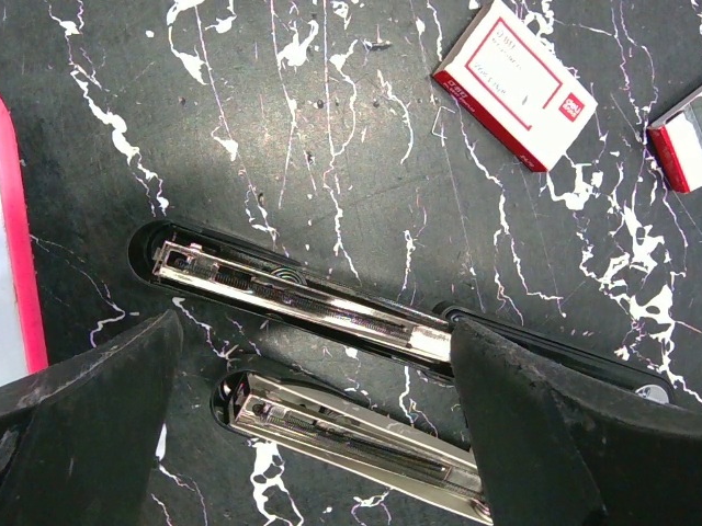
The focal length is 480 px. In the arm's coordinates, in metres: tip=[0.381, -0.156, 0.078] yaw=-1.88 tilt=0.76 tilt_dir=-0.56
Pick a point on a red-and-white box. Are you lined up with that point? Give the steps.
Red-and-white box: at (500, 71)
Going straight down, the gripper lands at: (292, 300)
Offset right in the image ≈ 0.093 m
Offset up in the image ≈ 0.093 m
Image right, in the arm's axes = (cos(yaw), sin(yaw)) = (cos(-1.88), sin(-1.88)) = (-0.304, -0.953)
Image up, in the arm's axes = (-sin(yaw), cos(yaw)) = (0.953, -0.304)
Move = offset right · image right + offset up · image up = 0.093 · (-0.304, -0.953) + 0.093 · (0.953, -0.304) = (0.060, -0.117) m
New position = tip + move = (0.381, -0.156) + (0.060, -0.117) = (0.441, -0.273) m
Length of the move = √(0.060² + (-0.117)²) = 0.131 m
Lined up (within 0.02 m)? 0.131 ≥ 0.02, so no
